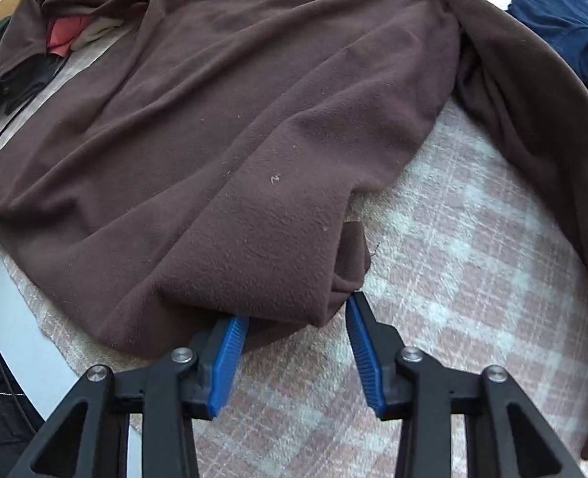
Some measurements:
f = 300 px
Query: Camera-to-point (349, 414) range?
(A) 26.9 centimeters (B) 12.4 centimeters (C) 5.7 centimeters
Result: B
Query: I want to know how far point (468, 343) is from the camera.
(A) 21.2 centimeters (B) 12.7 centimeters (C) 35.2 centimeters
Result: B
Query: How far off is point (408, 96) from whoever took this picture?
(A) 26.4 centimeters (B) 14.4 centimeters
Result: B
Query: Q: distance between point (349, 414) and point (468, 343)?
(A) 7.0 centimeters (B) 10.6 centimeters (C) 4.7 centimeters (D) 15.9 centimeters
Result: A
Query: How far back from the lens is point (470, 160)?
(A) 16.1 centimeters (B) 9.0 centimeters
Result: A
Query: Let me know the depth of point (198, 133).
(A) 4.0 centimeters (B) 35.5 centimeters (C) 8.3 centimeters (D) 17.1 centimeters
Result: D
